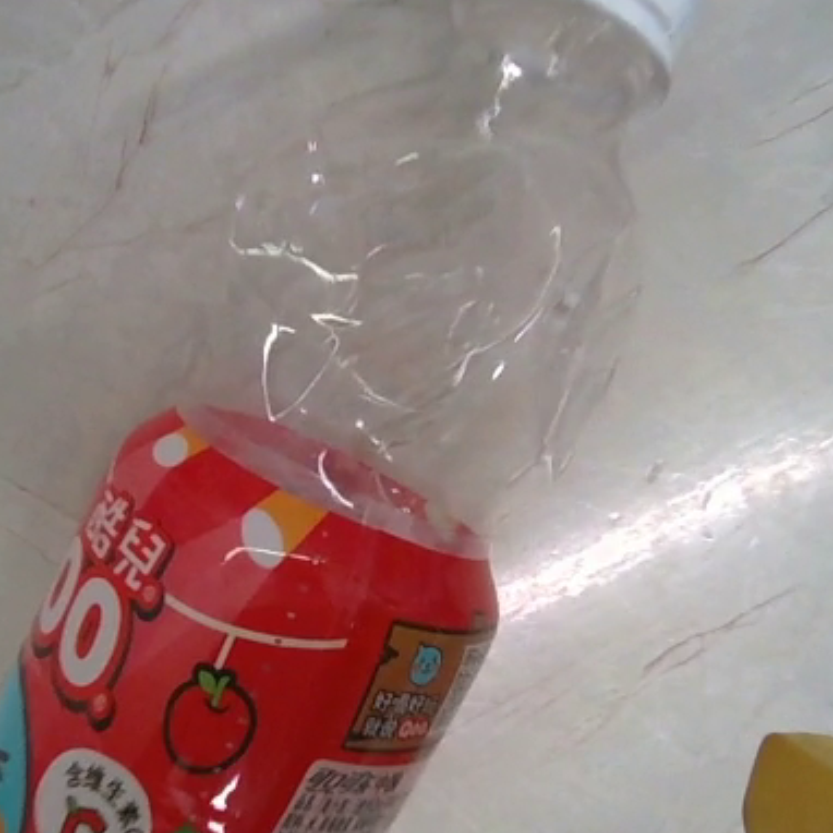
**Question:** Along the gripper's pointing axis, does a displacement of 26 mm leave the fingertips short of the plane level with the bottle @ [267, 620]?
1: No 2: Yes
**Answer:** 1

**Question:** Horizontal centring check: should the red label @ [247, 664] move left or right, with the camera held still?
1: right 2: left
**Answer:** 1

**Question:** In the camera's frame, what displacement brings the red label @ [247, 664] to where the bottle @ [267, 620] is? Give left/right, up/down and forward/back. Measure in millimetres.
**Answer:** Right: 2 mm, up: 5 mm and forward: 0 mm

